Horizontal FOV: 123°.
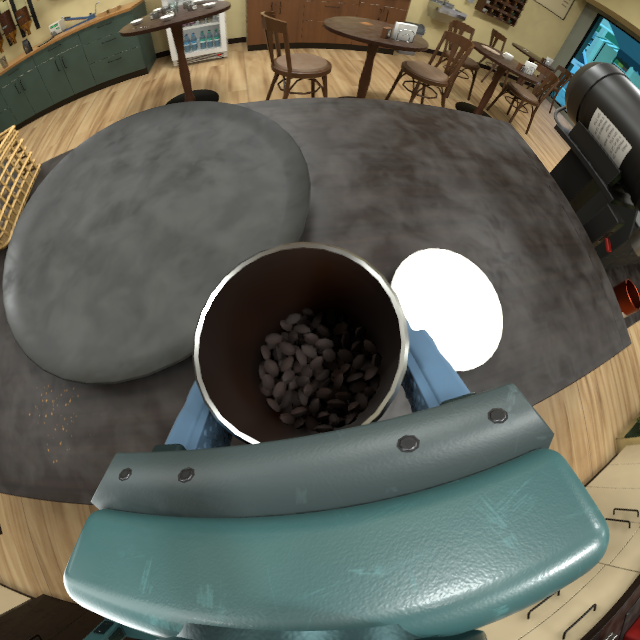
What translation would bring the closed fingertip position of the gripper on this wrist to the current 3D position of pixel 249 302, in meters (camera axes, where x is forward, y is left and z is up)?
(-0.023, 0.026, 0.019)

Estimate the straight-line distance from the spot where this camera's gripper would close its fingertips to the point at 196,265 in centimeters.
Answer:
16.3

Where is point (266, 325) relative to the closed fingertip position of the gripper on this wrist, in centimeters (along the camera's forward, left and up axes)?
(0.2, 2.3, 0.8)

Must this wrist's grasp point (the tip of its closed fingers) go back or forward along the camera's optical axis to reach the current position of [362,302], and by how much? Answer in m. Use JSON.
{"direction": "back", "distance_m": 0.021}

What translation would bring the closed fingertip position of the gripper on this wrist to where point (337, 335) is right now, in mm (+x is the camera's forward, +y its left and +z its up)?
(7, -14, 3)

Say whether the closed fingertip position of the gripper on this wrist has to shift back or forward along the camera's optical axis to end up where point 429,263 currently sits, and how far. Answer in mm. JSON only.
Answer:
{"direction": "forward", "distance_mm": 126}

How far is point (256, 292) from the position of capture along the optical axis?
128 millimetres

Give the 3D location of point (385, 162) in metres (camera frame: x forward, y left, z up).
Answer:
(0.337, -0.083, 0.199)

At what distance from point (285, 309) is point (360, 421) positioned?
74 mm

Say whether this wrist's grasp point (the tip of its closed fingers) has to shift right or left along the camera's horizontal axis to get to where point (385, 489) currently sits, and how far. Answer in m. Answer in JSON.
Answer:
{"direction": "right", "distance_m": 0.017}

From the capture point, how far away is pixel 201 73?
2116mm

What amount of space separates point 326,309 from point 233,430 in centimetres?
9.0

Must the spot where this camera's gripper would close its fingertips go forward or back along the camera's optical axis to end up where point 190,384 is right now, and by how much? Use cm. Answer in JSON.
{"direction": "forward", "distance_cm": 7.4}

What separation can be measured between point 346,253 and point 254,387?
3.30 inches

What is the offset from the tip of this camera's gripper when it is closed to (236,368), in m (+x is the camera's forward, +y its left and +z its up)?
(-0.020, 0.033, -0.011)

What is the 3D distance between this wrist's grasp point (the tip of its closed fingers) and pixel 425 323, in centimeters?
14.7

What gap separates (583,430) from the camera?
129.9 centimetres

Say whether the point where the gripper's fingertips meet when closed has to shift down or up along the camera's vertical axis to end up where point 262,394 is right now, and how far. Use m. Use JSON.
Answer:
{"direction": "down", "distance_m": 0.029}

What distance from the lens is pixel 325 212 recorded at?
297 mm

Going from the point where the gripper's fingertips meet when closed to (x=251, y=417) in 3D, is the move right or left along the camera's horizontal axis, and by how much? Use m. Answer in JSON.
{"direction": "left", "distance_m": 0.023}
